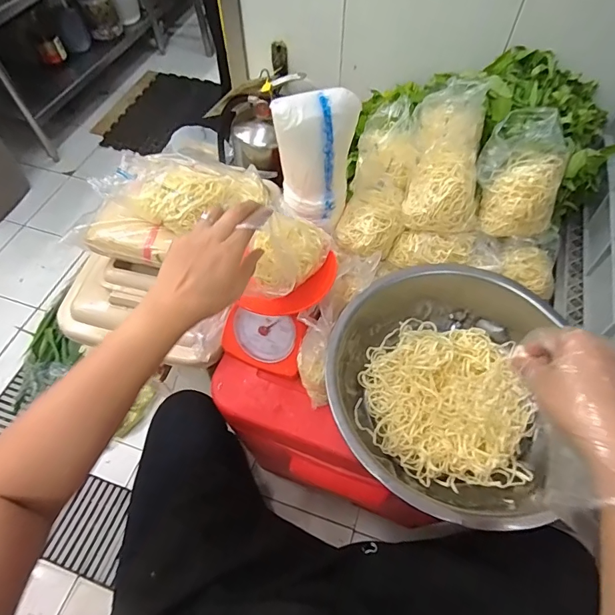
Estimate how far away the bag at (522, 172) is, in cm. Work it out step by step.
Opposite edges: (522, 109), (522, 238)
True span ≈ 20.3 cm
Apparent span = 238 − 109 = 129 px
Focal length ≈ 410 px
Distance = focal length × true span ÷ apparent span = 410 × 20.3 ÷ 129 = 64.5 cm
